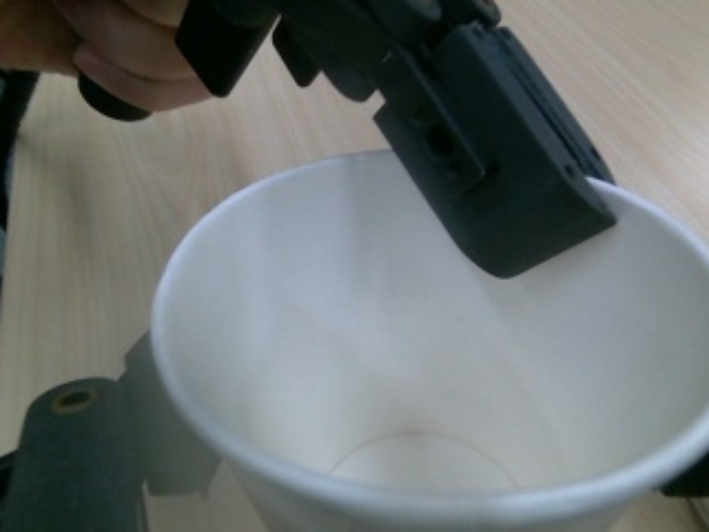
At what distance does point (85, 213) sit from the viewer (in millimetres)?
226

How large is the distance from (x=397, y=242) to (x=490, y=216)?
2.6 centimetres

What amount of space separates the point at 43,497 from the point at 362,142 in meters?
0.240

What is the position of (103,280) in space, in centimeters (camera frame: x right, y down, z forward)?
(-10.6, 0.6, 20.5)

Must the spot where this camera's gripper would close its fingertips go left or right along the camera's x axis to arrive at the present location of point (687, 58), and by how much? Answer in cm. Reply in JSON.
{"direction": "right", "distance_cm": 23.7}

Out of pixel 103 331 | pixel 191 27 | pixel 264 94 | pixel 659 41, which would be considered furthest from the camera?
pixel 659 41

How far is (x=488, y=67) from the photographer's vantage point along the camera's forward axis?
0.074 m

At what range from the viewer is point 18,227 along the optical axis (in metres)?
0.219

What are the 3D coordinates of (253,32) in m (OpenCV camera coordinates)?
(-0.019, -0.045, 0.093)

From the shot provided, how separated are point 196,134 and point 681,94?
1.043 ft

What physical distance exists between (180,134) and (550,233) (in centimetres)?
23.5

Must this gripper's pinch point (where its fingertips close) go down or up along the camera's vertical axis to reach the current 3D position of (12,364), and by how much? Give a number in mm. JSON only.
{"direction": "down", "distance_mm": 30}

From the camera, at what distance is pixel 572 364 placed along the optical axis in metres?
0.090

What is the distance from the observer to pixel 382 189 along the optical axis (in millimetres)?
97

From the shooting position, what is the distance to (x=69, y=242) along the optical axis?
216 millimetres

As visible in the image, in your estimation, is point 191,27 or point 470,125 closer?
point 470,125

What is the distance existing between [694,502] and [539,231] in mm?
145

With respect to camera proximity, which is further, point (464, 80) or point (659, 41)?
point (659, 41)

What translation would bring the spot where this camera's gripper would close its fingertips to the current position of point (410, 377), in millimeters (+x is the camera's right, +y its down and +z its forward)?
(2, 22, 12)

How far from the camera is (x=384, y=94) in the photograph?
0.268 ft

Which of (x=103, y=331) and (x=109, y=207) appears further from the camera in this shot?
(x=109, y=207)

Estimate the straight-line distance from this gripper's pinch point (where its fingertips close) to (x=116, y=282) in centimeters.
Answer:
14.5

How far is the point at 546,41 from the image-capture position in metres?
0.352

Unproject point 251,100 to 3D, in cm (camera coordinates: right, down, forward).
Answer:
(-6.0, -9.7, 28.5)

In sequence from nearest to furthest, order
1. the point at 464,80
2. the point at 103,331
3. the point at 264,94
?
the point at 464,80, the point at 103,331, the point at 264,94

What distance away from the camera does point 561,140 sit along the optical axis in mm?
82

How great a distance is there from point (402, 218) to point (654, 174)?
236 mm
